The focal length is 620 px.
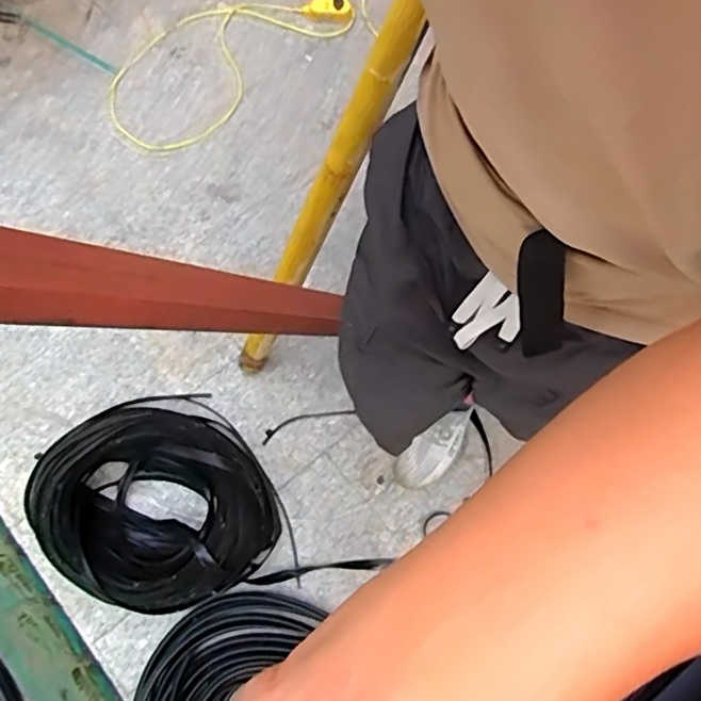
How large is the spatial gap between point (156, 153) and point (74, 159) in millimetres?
210

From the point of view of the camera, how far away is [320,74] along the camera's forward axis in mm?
1639

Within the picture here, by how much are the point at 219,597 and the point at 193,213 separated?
87.9 cm

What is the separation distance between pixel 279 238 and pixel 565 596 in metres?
1.375

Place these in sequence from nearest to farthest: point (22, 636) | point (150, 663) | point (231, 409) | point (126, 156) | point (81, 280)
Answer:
1. point (22, 636)
2. point (81, 280)
3. point (150, 663)
4. point (231, 409)
5. point (126, 156)

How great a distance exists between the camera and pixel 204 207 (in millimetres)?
1523

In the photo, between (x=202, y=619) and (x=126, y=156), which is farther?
(x=126, y=156)

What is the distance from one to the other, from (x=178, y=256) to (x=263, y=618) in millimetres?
834

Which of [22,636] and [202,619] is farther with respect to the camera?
[202,619]

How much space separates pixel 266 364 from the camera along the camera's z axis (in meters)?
1.383

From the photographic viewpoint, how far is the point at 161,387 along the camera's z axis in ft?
4.536

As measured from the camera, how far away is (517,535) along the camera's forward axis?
0.194 m

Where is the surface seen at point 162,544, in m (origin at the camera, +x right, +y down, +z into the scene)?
(-0.372, 0.385, 1.230)

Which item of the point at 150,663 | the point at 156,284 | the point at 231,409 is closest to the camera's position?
the point at 156,284

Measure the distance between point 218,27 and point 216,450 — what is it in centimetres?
117.4

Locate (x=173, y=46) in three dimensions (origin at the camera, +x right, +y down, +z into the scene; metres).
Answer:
(-0.473, -0.811, 1.658)

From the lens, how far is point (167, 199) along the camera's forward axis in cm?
152.3

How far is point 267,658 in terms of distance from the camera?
1.195m

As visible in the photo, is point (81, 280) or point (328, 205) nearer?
point (81, 280)

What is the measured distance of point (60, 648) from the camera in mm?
263

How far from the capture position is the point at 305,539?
1.280 m

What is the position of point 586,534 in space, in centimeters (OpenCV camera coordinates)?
(7.3, 5.7, 19.2)

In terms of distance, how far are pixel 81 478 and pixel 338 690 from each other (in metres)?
1.210
